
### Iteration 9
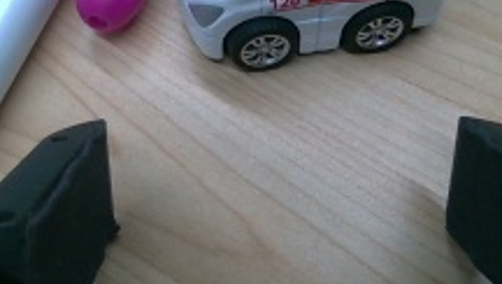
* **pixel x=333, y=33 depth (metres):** 0.119

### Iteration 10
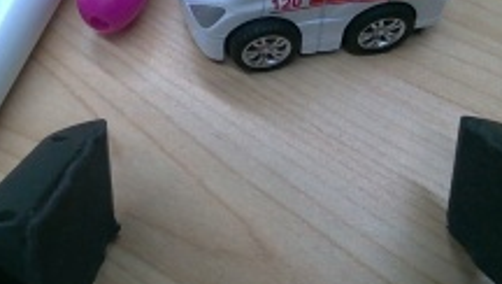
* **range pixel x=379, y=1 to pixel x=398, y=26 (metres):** 0.010

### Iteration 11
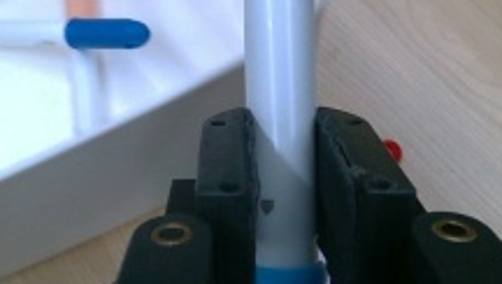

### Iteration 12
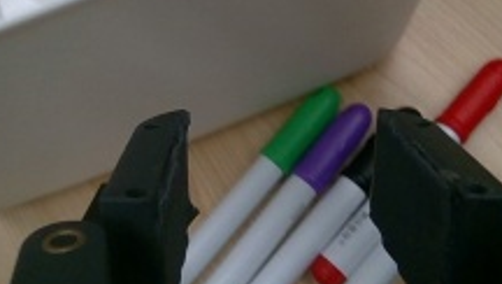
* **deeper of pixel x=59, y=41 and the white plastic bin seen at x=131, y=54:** white plastic bin seen at x=131, y=54
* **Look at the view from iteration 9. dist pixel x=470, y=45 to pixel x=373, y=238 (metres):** 0.059

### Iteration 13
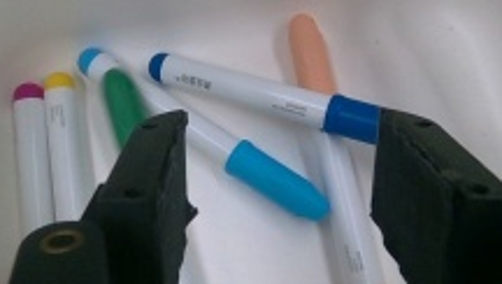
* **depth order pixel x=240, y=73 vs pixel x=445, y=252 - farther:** pixel x=240, y=73
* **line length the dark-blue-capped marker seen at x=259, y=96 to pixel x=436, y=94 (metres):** 0.084
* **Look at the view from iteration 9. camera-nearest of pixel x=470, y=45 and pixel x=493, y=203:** pixel x=493, y=203

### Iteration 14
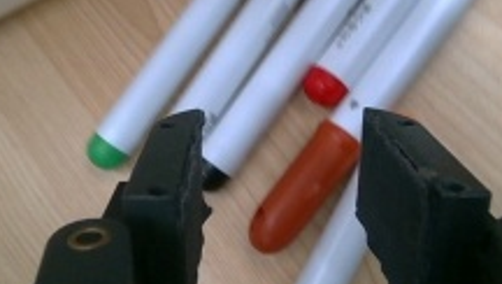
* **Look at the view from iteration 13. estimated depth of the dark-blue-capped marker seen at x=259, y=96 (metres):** 0.230
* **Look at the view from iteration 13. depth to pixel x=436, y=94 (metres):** 0.239
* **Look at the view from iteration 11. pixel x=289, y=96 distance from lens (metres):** 0.095
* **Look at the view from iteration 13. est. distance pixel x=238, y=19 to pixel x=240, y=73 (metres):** 0.027
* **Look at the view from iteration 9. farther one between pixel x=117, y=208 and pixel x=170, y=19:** pixel x=170, y=19
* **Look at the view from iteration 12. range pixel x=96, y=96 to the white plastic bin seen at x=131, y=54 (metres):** 0.024
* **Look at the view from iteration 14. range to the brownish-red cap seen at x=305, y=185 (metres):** 0.160
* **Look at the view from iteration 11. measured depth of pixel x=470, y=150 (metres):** 0.274
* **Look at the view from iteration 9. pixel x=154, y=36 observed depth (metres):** 0.128
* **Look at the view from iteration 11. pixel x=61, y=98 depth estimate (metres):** 0.288
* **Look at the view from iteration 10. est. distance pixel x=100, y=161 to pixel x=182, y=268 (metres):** 0.030
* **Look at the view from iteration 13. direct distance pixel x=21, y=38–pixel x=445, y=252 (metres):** 0.202
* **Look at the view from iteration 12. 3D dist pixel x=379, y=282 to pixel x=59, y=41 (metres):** 0.161
